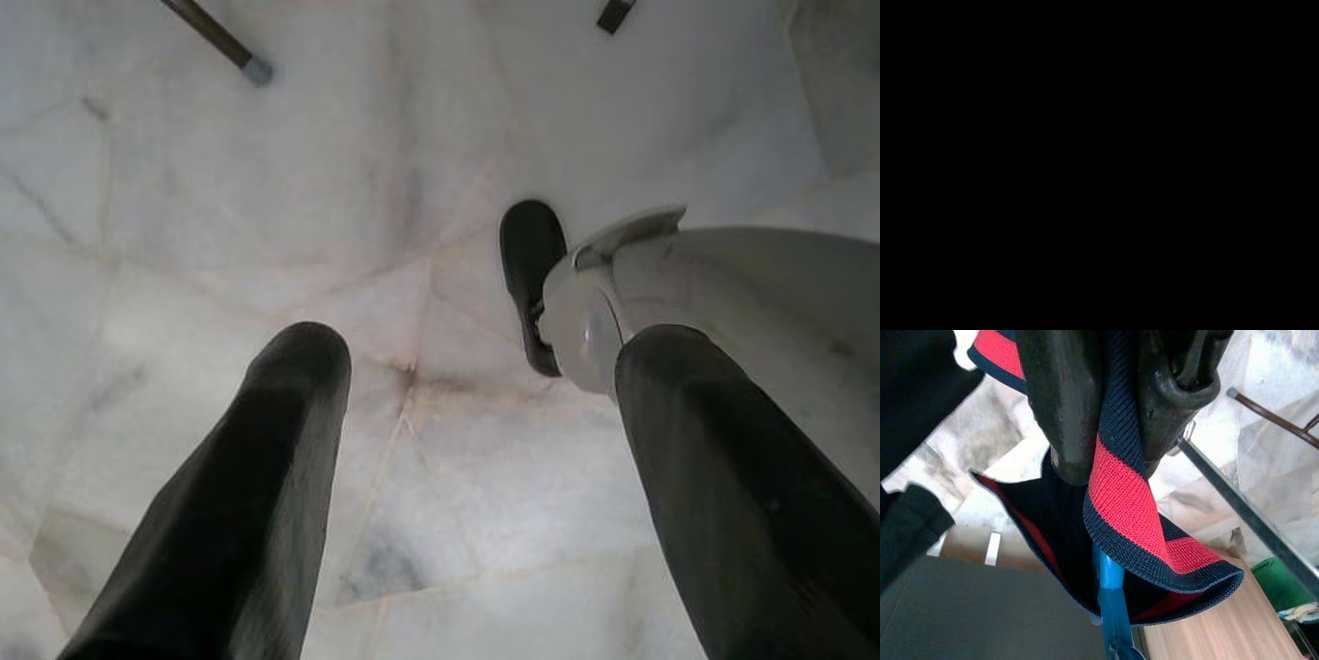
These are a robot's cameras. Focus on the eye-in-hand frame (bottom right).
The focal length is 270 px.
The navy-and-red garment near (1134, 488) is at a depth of 6.0 cm.
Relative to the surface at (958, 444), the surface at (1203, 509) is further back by 30.5 cm.
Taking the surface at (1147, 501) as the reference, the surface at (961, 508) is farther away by 94.4 cm.
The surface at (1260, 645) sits 94.0 cm from the camera.
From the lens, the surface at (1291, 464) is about 100.7 cm away.
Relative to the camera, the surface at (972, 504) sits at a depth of 100.0 cm.
